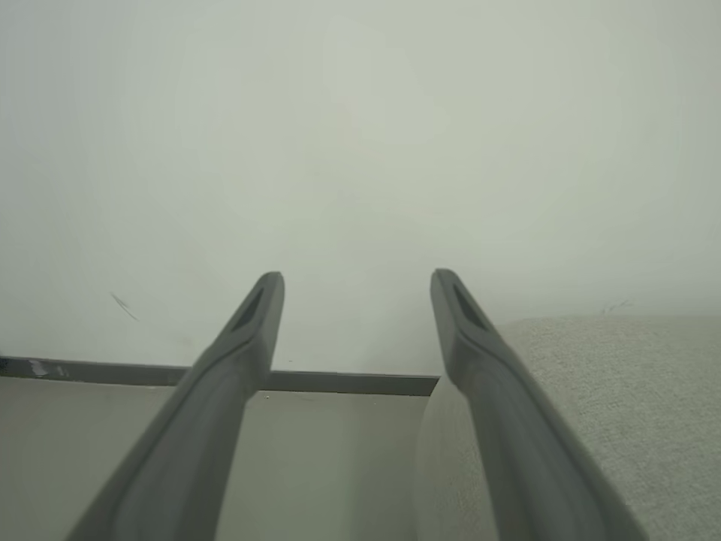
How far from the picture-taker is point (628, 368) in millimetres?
259

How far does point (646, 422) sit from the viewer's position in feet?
0.71

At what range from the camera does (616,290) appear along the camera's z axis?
591 millimetres

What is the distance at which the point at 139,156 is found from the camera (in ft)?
1.65

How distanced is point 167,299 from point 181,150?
0.802 feet

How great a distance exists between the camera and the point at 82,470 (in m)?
0.50

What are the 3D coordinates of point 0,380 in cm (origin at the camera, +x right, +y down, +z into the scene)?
(-69.7, 21.1, 63.6)

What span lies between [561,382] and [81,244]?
0.66 meters

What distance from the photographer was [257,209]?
535 millimetres

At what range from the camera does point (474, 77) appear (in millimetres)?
468

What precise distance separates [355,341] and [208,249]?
0.28 meters

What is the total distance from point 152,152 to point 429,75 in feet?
1.24

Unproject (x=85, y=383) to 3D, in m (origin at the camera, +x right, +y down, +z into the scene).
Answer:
(-0.528, 0.216, 0.653)

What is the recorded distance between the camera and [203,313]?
1.995ft

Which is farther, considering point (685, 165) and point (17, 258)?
point (17, 258)

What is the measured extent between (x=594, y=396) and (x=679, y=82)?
18.06 inches

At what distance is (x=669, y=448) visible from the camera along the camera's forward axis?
19.9 centimetres

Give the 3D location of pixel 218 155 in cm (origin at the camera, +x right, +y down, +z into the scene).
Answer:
(-19.3, -15.8, 50.4)

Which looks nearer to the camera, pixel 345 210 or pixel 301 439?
pixel 345 210

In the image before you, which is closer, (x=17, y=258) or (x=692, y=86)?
(x=692, y=86)

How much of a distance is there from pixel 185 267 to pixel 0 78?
1.130ft
